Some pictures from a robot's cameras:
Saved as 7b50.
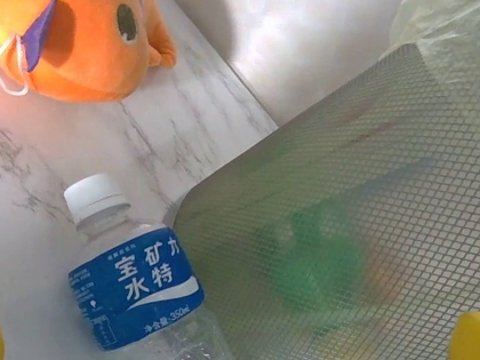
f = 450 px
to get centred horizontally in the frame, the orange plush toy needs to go right.
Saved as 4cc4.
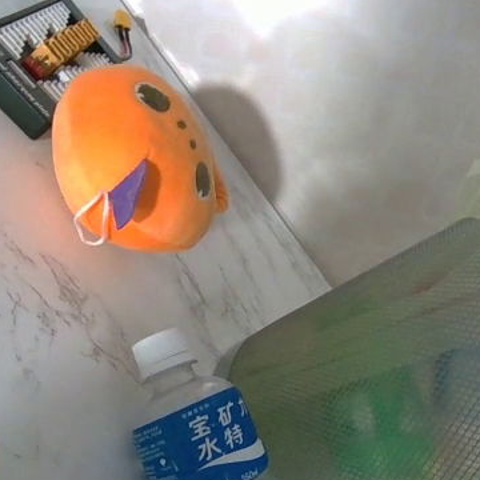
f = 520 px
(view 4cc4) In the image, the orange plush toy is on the left.
